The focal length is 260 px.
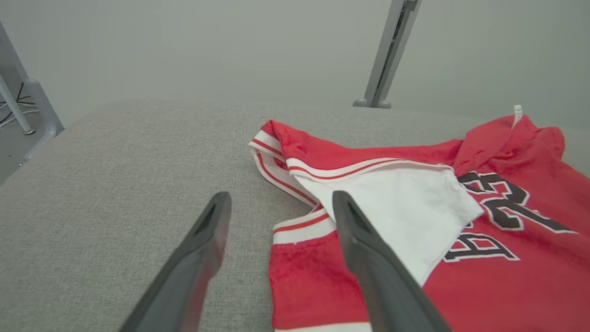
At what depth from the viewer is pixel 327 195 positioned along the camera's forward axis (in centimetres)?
19.9

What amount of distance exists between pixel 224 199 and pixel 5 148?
1.299 m

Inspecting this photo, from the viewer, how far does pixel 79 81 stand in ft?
2.288

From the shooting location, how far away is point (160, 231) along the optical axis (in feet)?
0.666

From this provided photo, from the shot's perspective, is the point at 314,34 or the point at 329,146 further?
the point at 314,34

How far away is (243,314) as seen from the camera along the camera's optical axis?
159mm

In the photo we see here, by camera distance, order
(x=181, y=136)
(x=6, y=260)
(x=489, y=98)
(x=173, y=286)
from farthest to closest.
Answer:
(x=489, y=98) > (x=181, y=136) > (x=6, y=260) > (x=173, y=286)

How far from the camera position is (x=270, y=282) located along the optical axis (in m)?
0.172

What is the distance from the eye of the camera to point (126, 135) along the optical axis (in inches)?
12.28

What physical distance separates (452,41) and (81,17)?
93.3 cm

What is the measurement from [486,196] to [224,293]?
25.6 cm

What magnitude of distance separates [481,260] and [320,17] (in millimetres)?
623

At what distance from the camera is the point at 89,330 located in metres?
0.147

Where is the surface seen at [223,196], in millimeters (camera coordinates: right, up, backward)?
(-27, -12, -97)

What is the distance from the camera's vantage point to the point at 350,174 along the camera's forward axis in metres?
0.224

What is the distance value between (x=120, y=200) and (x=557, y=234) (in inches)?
15.25

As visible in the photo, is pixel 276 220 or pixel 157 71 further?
pixel 157 71

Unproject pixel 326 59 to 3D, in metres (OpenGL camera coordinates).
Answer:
(0.083, 0.283, -0.698)

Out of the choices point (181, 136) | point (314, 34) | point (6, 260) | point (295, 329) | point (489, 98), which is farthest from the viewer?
point (489, 98)

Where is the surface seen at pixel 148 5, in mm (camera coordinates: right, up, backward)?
(-345, 379, -600)

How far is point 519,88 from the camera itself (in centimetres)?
76.3

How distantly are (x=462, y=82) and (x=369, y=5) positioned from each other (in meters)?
0.354

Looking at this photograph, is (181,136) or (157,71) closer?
(181,136)
